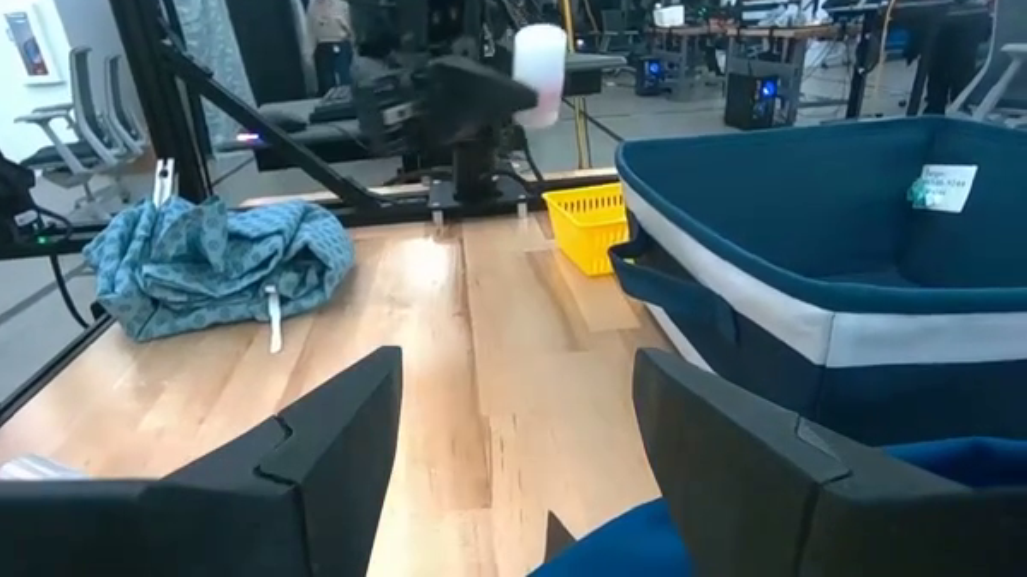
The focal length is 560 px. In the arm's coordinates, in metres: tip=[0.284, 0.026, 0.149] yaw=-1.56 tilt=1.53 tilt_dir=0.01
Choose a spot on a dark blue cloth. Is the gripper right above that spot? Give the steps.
Dark blue cloth: at (634, 548)
Going straight down, the gripper lands: below the picture
Error right in the picture ≈ 0.027 m
Error up in the picture ≈ 0.012 m
Picture right, in the arm's axes = (cos(yaw), sin(yaw)) = (cos(-1.56), sin(-1.56)) = (0.011, -1.000)
Picture up, in the arm's axes = (-sin(yaw), cos(yaw)) = (1.000, 0.011)
Move = error right × picture right + error up × picture up = 0.027 × (0.011, -1.000) + 0.012 × (1.000, 0.011) = (0.012, -0.027) m
New position = tip + move = (0.284, 0.026) + (0.012, -0.027) = (0.296, -0.001) m
Length of the move = √(0.012² + (-0.027)²) = 0.030 m
Lined up (within 0.02 m)? 0.030 ≥ 0.02, so no
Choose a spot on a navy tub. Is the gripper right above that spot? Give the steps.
Navy tub: at (839, 295)
Going straight down, the gripper lands: below the picture
Error right in the picture ≈ 0.124 m
Error up in the picture ≈ 0.093 m
Picture right, in the arm's axes = (cos(yaw), sin(yaw)) = (cos(-1.56), sin(-1.56)) = (0.011, -1.000)
Picture up, in the arm's axes = (-sin(yaw), cos(yaw)) = (1.000, 0.011)
Move = error right × picture right + error up × picture up = 0.124 × (0.011, -1.000) + 0.093 × (1.000, 0.011) = (0.094, -0.123) m
New position = tip + move = (0.284, 0.026) + (0.094, -0.123) = (0.378, -0.097) m
Length of the move = √(0.094² + (-0.123)²) = 0.155 m
Lined up (within 0.02 m)? 0.155 ≥ 0.02, so no
